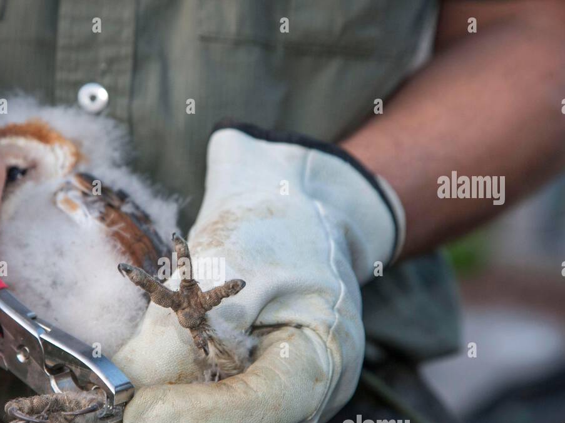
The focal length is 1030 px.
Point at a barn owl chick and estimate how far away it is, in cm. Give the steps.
Location: (87, 240)
Edges: (45, 108), (117, 349)
Apparent span = √((117 − 45)² + (349 − 108)²) = 252 px
Real span ≈ 10.6 cm
Depth = focal length × real span ÷ apparent span = 1030 × 10.6 ÷ 252 = 43.3 cm
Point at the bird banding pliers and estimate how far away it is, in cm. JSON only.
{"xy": [50, 358], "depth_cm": 38.8}
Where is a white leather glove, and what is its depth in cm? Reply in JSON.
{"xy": [281, 305], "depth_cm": 41.4}
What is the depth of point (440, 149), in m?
0.509
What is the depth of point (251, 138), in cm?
45.6
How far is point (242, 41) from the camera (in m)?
0.473
